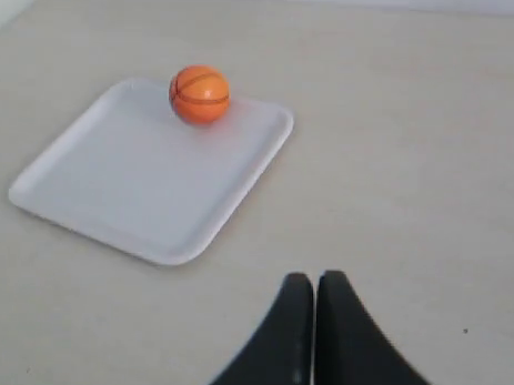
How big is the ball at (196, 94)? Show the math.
True span ≈ 5.7 cm
Edges: (169, 94), (228, 94)
Span in the image = 228 − 169 = 59 px
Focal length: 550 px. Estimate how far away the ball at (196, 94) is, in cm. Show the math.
Distance from the camera = focal length × true span / span in the image = 550 × 5.7 / 59 = 53.1 cm
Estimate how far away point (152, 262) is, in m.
0.47
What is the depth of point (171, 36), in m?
0.76
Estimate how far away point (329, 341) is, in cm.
8.9
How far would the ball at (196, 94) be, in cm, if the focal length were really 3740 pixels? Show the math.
Distance from the camera = focal length × true span / span in the image = 3740 × 5.7 / 59 = 361.3 cm
